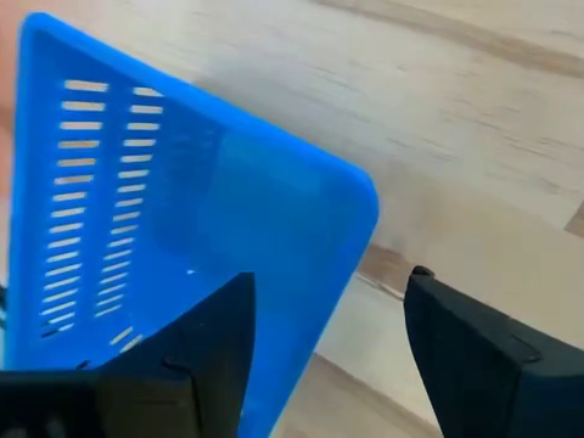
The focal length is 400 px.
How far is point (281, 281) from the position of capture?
0.543 feet

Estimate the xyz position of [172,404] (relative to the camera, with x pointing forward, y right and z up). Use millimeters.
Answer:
(49, -15, -23)

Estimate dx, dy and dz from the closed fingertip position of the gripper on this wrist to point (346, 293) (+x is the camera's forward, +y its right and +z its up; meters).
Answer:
(0.045, 0.009, -0.010)

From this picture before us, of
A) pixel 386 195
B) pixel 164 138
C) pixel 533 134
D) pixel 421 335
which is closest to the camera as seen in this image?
pixel 421 335

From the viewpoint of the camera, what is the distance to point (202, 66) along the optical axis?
159 mm

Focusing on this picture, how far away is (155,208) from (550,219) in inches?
5.97

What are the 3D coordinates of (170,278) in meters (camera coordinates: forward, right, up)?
(0.191, -0.058, -0.028)

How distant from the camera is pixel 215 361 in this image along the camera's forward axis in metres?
0.067

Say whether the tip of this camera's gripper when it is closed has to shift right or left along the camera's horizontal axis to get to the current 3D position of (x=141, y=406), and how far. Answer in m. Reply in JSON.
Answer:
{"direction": "left", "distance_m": 0.028}

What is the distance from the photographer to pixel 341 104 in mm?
137

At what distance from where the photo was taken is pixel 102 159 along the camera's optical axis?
152 millimetres

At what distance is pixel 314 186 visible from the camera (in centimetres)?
14.9

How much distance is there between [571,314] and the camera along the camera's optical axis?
119mm

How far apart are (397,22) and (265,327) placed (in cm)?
12.9

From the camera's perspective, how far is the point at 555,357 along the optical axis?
0.061m

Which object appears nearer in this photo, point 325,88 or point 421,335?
point 421,335

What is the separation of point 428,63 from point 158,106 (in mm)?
99

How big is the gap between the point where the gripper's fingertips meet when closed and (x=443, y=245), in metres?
0.047

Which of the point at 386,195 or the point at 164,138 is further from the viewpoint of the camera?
the point at 164,138

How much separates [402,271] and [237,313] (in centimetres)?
7.8

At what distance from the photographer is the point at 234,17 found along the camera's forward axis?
0.482 ft

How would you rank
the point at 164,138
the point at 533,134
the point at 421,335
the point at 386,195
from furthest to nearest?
the point at 164,138 > the point at 386,195 > the point at 533,134 > the point at 421,335

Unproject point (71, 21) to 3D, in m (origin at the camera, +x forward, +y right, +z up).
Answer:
(0.186, -0.104, 0.093)

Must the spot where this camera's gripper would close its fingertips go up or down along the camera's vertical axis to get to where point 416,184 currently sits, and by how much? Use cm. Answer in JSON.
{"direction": "up", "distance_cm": 3.0}

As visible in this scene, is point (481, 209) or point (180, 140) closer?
point (481, 209)

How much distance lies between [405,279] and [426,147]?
4.7 centimetres

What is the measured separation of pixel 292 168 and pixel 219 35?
0.058 meters
